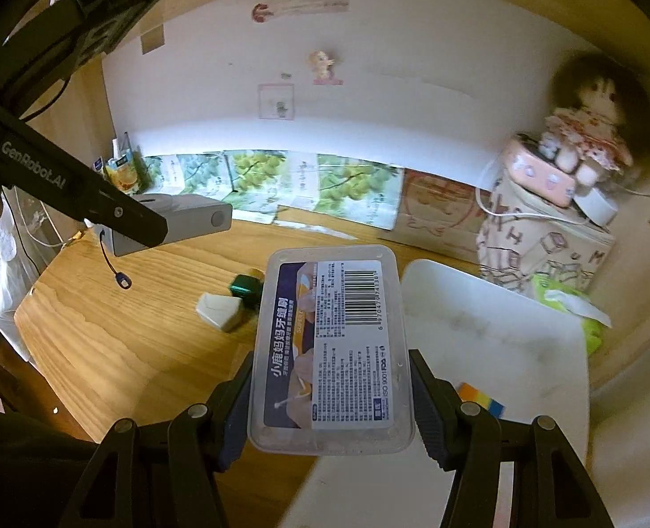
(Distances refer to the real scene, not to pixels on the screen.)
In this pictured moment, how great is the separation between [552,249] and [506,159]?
0.145 m

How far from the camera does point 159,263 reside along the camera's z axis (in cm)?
42.9

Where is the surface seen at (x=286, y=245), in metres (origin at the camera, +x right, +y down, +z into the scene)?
(-0.064, -0.030, 0.448)

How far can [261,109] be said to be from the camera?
17.31 inches

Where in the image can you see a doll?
[592,126]

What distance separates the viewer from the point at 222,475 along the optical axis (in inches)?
8.00

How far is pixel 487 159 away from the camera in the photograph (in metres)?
0.368

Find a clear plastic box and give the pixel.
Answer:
[330, 348]

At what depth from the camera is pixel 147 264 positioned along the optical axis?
430mm

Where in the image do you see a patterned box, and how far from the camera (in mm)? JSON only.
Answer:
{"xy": [543, 246], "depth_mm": 285}

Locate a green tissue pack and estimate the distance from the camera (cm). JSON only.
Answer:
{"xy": [566, 307], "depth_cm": 24.8}

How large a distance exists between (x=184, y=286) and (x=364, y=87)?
42.2 centimetres

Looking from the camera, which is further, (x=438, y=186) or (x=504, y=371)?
(x=438, y=186)

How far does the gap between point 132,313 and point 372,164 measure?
0.471m

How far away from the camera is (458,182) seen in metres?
0.417

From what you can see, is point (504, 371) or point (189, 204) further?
point (504, 371)

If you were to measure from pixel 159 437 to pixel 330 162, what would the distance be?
483mm

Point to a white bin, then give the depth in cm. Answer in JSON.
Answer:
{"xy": [530, 339], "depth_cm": 27.4}

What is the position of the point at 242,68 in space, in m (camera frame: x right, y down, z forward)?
(-0.152, -0.358, 0.388)

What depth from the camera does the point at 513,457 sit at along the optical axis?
53 millimetres

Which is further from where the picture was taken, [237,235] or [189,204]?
[237,235]

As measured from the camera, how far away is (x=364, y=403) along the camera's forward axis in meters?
0.084
